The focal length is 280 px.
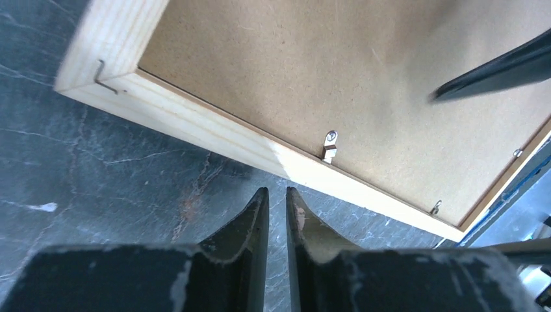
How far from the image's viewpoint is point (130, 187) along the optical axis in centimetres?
12.0

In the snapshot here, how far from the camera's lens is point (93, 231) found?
12.1 cm

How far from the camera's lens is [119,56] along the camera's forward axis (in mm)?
85

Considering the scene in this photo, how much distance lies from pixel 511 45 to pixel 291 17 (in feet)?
0.626

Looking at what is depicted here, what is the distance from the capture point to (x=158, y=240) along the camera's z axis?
5.57 inches

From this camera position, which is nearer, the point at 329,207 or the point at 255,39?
the point at 255,39

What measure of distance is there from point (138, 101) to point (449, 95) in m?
0.139

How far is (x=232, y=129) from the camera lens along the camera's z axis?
113 millimetres

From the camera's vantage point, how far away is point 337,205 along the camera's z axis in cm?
20.9

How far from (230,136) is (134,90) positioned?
3.9cm

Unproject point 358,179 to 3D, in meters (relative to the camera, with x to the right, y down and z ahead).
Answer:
(0.053, 0.015, 0.187)

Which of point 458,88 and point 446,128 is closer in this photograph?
point 458,88

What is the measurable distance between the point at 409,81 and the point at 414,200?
0.422 feet

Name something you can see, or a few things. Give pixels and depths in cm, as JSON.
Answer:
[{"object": "metal clip", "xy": [330, 144], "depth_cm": 15.6}]

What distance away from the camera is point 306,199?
0.187 meters

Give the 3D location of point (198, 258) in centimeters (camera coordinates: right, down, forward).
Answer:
(-1.0, 1.3, 3.5)

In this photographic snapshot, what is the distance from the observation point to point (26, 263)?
11.4 cm
